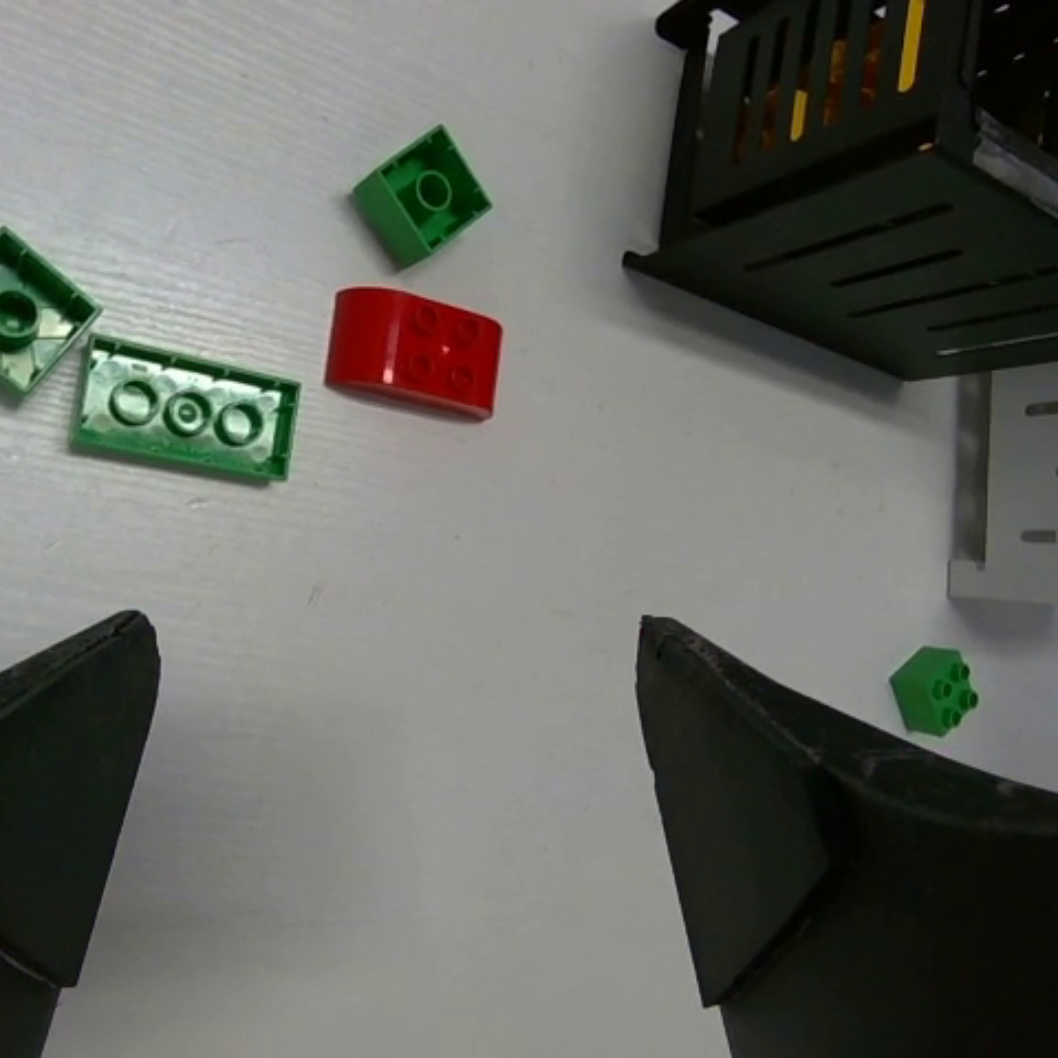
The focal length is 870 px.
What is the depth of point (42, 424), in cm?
24.9
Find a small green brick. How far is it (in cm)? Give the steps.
Pixel: (424, 197)
Edge pixels: (374, 232), (467, 167)
Apparent span = sqrt((467 - 374)^2 + (232 - 167)^2) = 113 px
True span ≈ 3.7 cm
Distance = focal length * true span / apparent span = 870 * 3.7 / 113 = 28.5 cm
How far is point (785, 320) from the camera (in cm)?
37.7
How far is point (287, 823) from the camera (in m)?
0.285
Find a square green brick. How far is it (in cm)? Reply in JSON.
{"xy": [7, 309], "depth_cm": 23.2}
